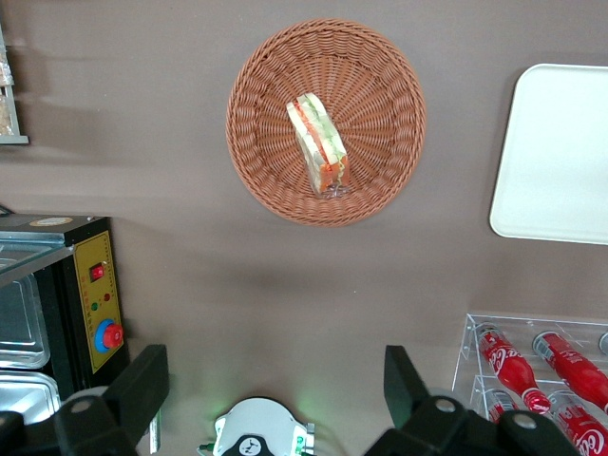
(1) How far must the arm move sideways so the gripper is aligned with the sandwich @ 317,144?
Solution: It's 2.9 cm right.
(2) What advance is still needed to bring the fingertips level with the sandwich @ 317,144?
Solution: I'd say 35.1 cm.
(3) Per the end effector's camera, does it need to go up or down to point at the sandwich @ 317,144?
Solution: Up, in the camera frame.
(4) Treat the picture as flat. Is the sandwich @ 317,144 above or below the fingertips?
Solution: The sandwich @ 317,144 appears above the fingertips in the picture.
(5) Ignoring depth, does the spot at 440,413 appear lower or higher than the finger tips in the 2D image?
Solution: In the 2D image, the spot at 440,413 appears lower than the finger tips.
